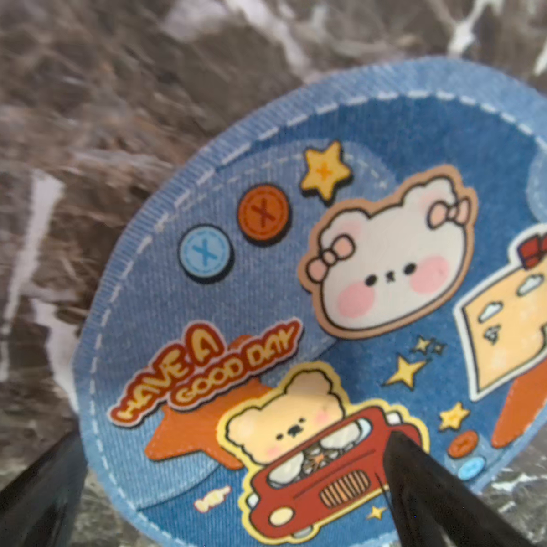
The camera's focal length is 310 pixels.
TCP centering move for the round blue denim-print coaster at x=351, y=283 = 3.1 cm to the right and 4.8 cm up
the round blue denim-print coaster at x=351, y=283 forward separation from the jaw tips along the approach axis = 1.1 cm
